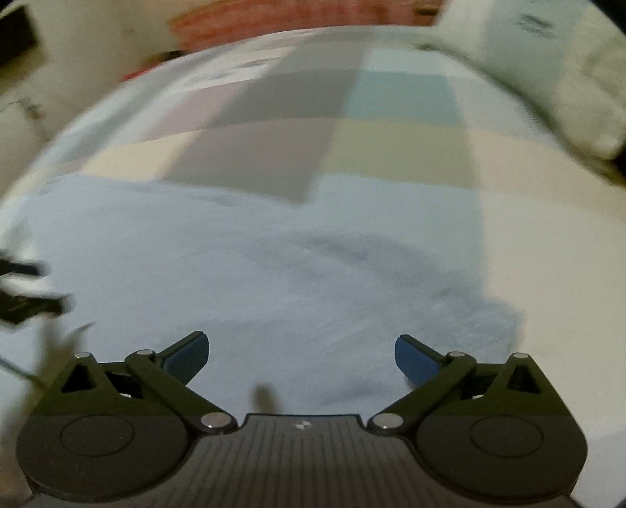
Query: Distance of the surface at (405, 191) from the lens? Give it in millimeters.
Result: around 289 mm
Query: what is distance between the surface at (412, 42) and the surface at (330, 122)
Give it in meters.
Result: around 0.669 m
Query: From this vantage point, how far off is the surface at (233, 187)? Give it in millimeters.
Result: around 336 mm
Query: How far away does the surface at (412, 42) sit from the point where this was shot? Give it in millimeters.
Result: around 675 mm
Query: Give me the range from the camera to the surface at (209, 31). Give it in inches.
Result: around 60.2 in
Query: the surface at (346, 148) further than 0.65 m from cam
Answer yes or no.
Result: no
